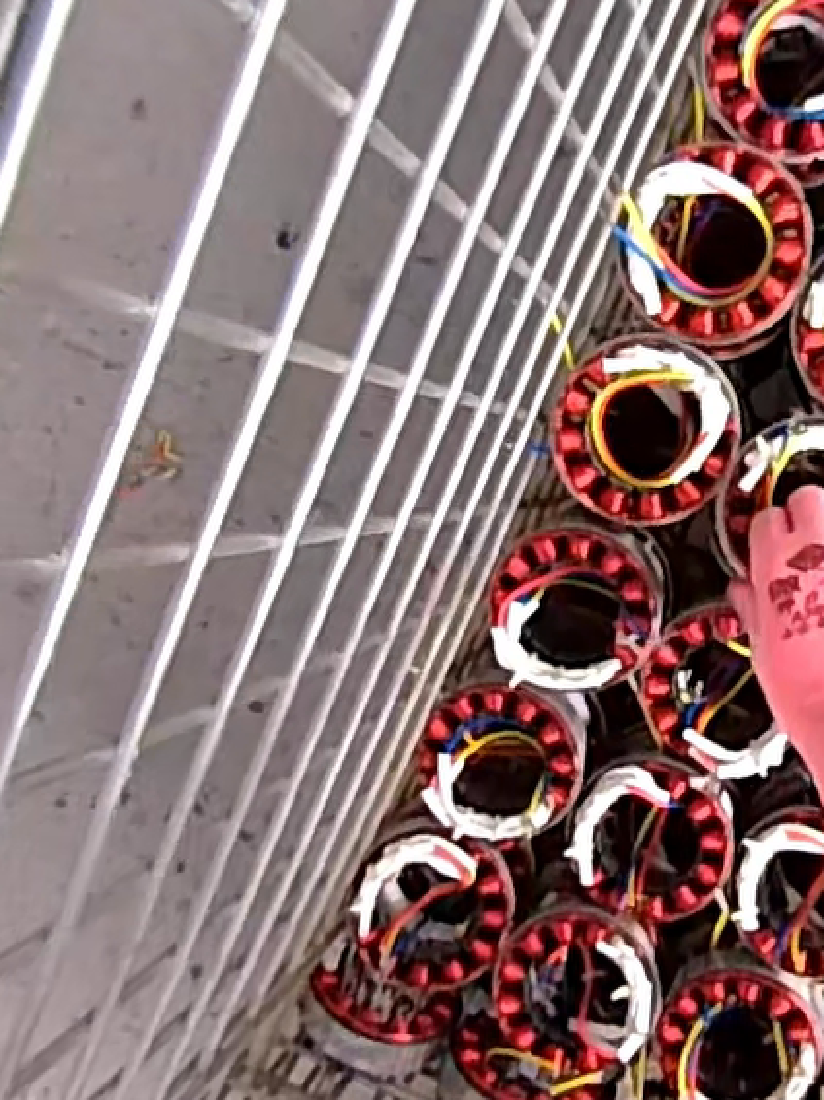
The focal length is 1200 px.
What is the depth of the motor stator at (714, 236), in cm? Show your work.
Edge pixels: (715, 139), (715, 357)
True size ≈ 10.4 cm
Size in pixels = 357 - 139 = 218 px
Distance from the camera = focal length * true size / size in pixels = 1200 * 10.4 / 218 = 57.2 cm
